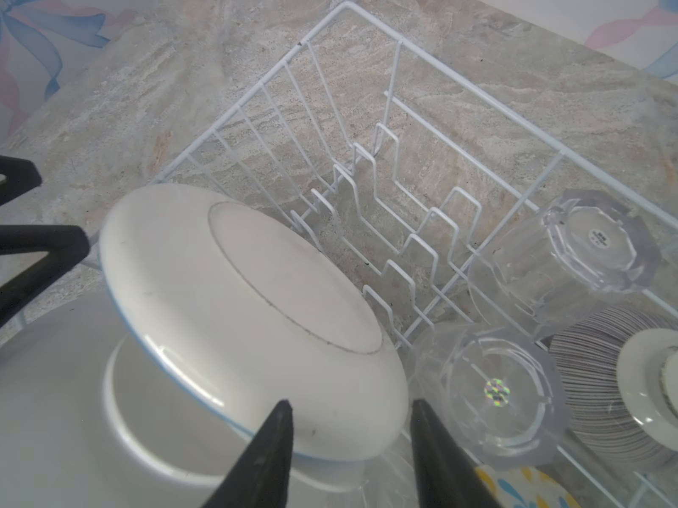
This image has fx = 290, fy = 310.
the purple-striped bowl located at x=591, y=378 left or right of hand - Right
delta to the blue-rimmed plate located at x=238, y=308 (gripper frame) - Left by 4.5 cm, up by 1.5 cm, forward by 3.6 cm
the purple-striped bowl located at x=591, y=378 offset from the gripper tips along pointing direction - 7.3 cm
